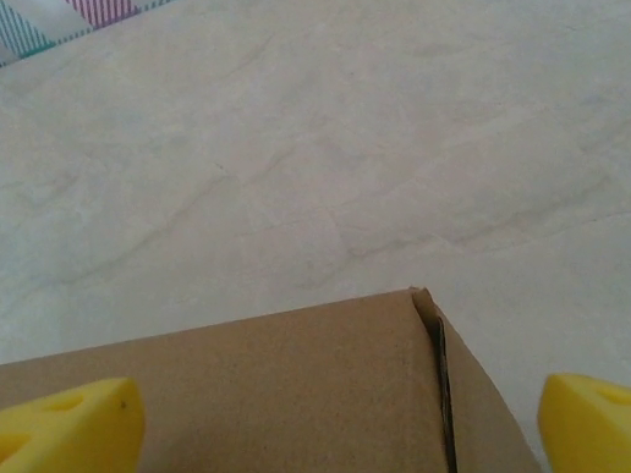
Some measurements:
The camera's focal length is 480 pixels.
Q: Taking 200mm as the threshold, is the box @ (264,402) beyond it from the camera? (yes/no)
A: no
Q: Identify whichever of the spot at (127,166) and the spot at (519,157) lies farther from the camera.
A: spot at (127,166)
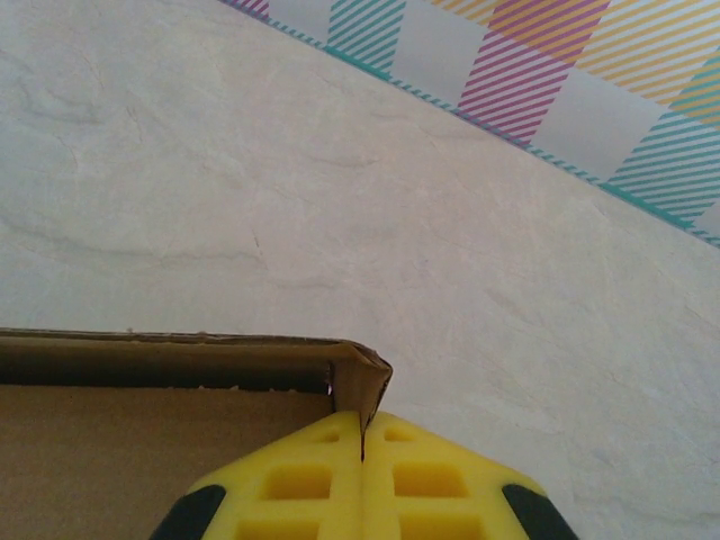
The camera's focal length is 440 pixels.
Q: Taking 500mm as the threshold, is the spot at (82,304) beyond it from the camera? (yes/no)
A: no
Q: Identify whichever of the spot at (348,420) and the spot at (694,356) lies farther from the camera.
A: spot at (694,356)
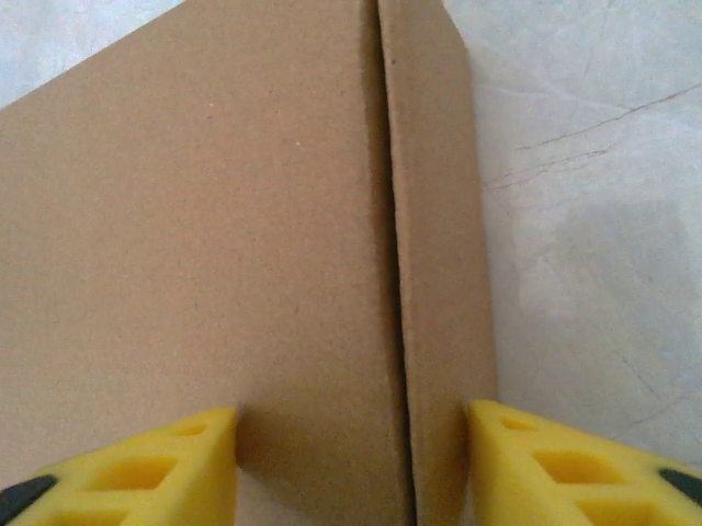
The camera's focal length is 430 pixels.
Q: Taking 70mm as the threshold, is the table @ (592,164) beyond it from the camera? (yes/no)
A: yes
